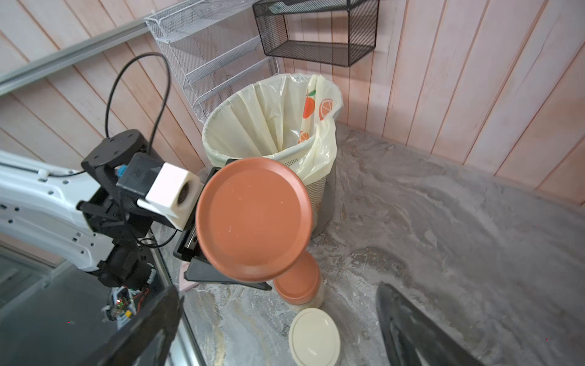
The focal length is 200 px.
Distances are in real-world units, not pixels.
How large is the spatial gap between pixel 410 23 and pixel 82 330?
3.404ft

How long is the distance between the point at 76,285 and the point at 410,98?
42.00 inches

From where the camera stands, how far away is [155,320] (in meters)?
0.076

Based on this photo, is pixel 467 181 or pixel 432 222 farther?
pixel 467 181

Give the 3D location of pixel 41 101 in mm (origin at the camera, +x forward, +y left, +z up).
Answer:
(508, 597, 185)

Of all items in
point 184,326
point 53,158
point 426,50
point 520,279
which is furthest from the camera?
point 53,158

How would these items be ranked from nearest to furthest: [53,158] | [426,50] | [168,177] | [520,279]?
1. [168,177]
2. [520,279]
3. [426,50]
4. [53,158]

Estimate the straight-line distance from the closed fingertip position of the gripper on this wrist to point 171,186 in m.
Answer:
0.106

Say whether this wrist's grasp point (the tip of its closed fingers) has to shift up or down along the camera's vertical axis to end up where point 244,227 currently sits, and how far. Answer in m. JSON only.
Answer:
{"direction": "up", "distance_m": 0.022}

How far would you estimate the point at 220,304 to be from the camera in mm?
458

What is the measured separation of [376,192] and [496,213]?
9.22 inches

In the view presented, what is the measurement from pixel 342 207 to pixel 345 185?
0.074m

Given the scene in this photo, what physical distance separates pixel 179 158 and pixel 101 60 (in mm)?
339

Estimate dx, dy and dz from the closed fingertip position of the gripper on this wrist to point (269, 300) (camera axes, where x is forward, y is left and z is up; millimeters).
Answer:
(343, 24, -190)

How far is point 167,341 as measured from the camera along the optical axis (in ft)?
0.277

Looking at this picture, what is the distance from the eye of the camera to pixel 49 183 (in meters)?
0.252

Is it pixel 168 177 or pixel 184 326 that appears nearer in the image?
pixel 168 177

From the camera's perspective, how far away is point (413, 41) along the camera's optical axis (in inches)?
19.15

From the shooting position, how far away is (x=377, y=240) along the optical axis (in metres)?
0.461

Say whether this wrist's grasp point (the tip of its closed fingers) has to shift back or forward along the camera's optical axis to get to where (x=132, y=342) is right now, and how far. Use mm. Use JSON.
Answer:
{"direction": "back", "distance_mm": 30}

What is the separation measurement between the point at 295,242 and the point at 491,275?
46.2 centimetres

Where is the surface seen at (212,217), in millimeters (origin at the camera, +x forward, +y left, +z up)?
(135, 45, -22)

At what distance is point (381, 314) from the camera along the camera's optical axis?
93 millimetres

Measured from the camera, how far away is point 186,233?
200 mm

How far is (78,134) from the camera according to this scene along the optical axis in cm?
57.9

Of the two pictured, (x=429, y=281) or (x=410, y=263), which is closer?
(x=429, y=281)

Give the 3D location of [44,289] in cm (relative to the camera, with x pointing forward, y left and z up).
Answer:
(60.3, 70.1, -30.3)
